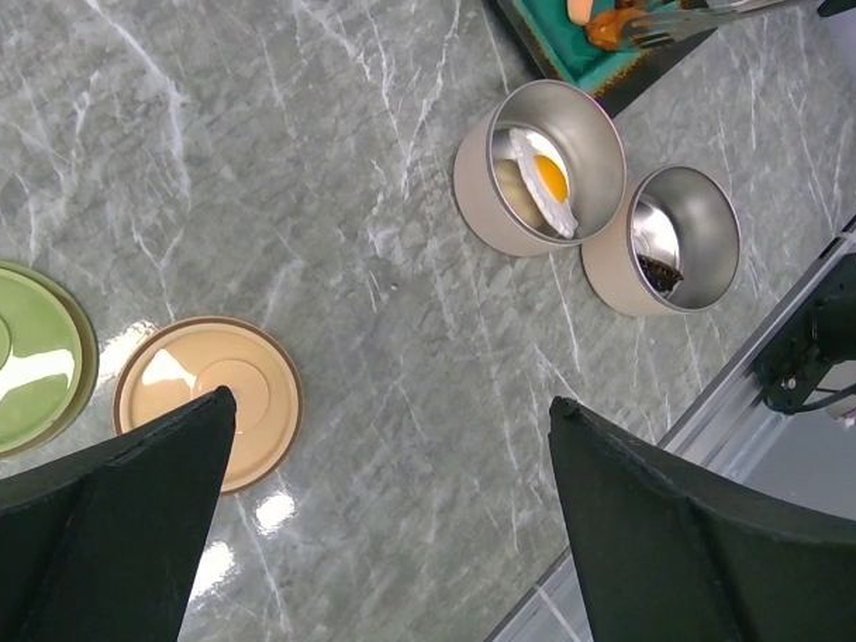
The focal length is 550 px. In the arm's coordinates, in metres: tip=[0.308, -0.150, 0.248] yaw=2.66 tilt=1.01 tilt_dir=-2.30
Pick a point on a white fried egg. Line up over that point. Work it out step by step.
White fried egg: pixel (548, 176)
Spot straight below the gripper: (280, 395)
Gap right in the picture ≈ 0.178 m
Gap up in the picture ≈ 0.158 m
Picture right, in the arm's axes = (cos(yaw), sin(yaw)) = (cos(2.66), sin(2.66)) = (-0.886, 0.463)
Picture up, in the arm's axes = (-sin(yaw), cos(yaw)) = (-0.463, -0.886)
Move = gap right · picture right + gap up · picture up = 0.178 · (-0.886, 0.463) + 0.158 · (-0.463, -0.886) = (-0.231, -0.058) m
New position = tip + move = (0.308, -0.150) + (-0.231, -0.058) = (0.077, -0.208) m
Length of the move = √((-0.231)² + (-0.058)²) = 0.238 m
Lined up already (within 0.02 m)? 0.238 ≥ 0.02, so no
